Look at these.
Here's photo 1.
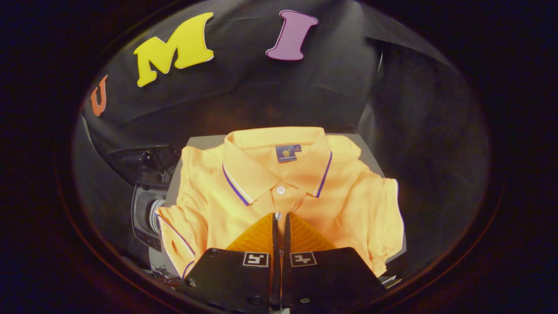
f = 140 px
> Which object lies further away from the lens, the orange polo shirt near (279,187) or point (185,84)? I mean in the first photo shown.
Point (185,84)
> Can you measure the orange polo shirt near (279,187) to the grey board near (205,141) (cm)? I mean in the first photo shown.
~20.5cm
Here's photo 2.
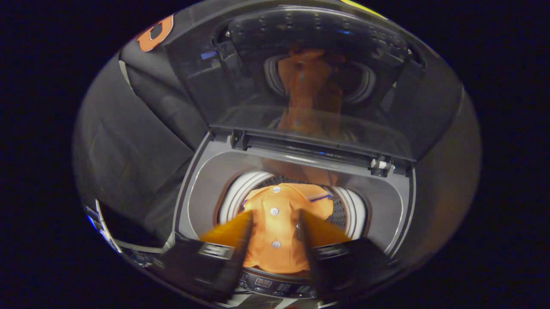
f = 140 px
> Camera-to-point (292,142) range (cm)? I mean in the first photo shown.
~24.2cm
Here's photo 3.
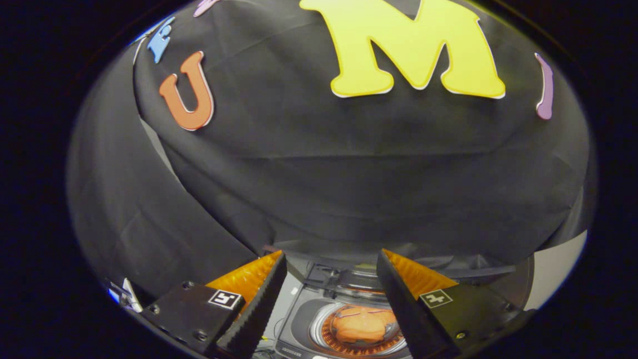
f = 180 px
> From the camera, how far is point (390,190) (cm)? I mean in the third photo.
~49.7cm
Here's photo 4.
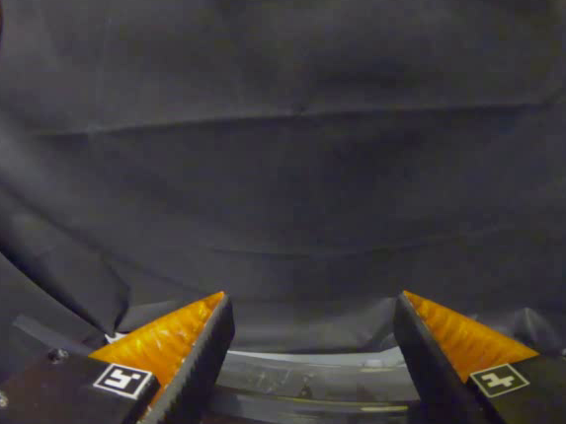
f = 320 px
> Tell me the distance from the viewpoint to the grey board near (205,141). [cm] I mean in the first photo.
~27.2cm
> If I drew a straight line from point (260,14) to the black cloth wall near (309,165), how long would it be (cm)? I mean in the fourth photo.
~21.7cm
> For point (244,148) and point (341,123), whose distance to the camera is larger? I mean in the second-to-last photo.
Point (244,148)
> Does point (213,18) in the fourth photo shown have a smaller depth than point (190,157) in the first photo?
No
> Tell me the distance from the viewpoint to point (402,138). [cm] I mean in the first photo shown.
~39.7cm
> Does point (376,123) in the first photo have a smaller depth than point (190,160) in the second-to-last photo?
Yes
